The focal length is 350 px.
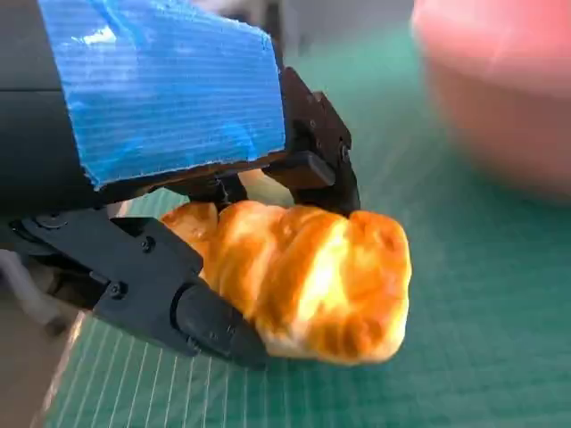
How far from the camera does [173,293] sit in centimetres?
8.6

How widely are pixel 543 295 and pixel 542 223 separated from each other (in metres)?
0.048

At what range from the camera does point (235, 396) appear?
0.535ft

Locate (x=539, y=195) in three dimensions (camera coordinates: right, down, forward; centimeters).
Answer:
(14.9, -1.2, 20.2)

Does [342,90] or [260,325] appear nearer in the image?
[260,325]

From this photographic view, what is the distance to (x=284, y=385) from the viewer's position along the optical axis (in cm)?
16.2

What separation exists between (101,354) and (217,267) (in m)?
0.114

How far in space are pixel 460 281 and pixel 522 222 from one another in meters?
0.055

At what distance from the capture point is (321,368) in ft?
0.535

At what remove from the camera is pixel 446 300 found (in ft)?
0.565

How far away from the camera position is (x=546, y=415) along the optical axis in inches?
5.18

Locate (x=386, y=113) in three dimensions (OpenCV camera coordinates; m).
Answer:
(0.089, -0.089, 0.302)

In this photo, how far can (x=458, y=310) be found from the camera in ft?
0.548

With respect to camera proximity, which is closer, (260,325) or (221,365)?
(260,325)

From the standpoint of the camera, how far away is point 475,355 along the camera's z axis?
0.497 feet

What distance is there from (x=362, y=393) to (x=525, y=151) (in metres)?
0.141

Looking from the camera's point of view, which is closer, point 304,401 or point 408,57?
point 304,401

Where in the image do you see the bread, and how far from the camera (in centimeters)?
(308, 278), 12.1 centimeters
